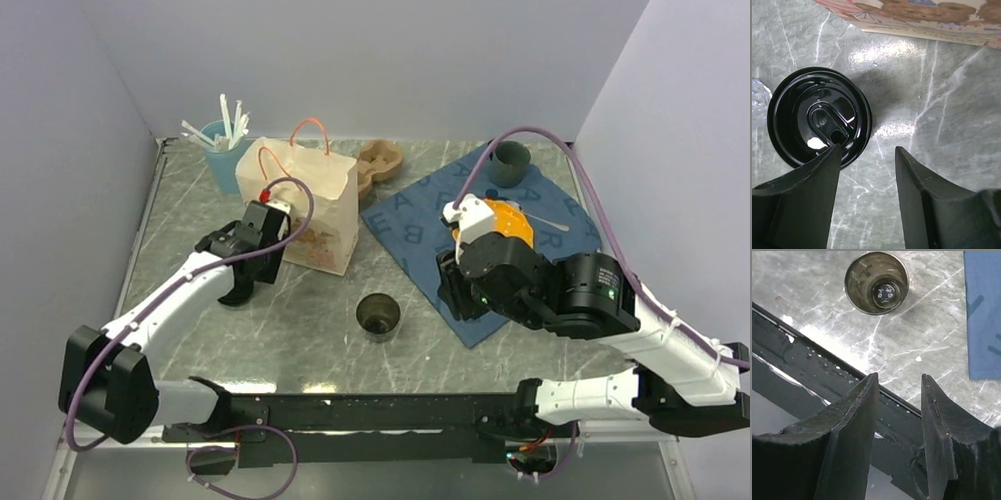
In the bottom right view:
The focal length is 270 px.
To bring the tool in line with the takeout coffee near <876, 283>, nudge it left.
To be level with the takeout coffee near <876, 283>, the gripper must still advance 30 centimeters.
